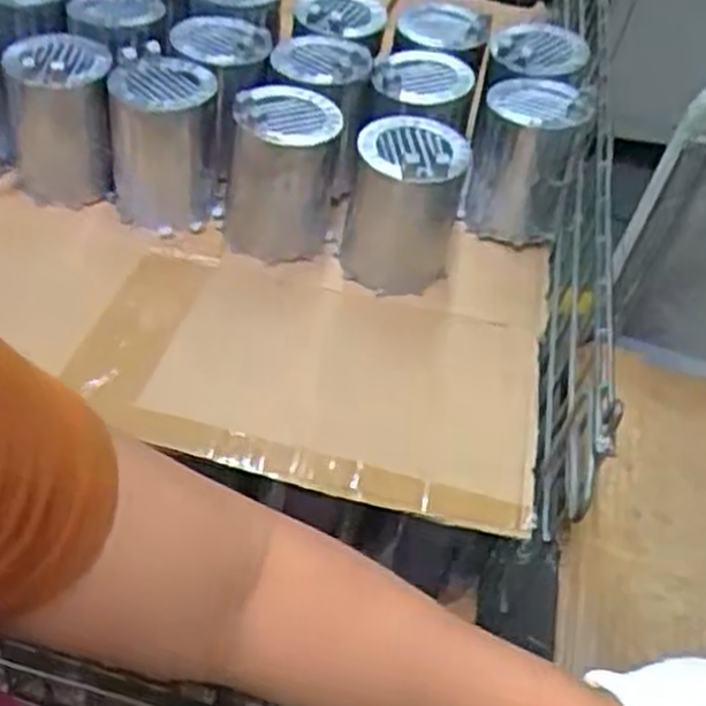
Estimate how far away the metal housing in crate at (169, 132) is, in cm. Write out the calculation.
Edges: (162, 55), (162, 233)
Physical span ≈ 15.4 cm
Span in pixels = 233 - 55 = 178 px
Focal length ≈ 880 px
Distance = focal length * physical span / span in pixels = 880 * 15.4 / 178 = 76.1 cm
